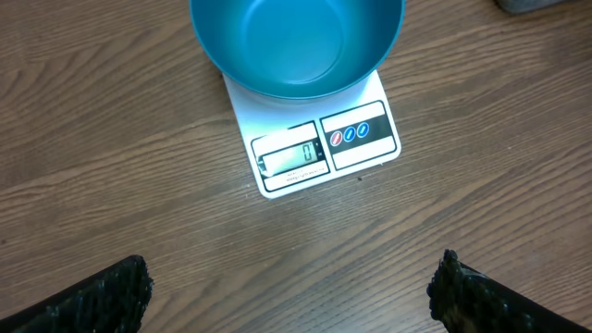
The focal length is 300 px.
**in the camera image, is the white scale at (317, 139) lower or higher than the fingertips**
higher

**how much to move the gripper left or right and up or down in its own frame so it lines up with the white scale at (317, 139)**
0.8 in right, 1.4 in down

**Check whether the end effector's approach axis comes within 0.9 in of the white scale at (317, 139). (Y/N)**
N

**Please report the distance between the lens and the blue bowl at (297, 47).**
11.6 in

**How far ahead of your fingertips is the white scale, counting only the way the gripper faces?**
8.4 in

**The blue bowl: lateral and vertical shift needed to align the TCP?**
0.0 in right, 1.9 in up

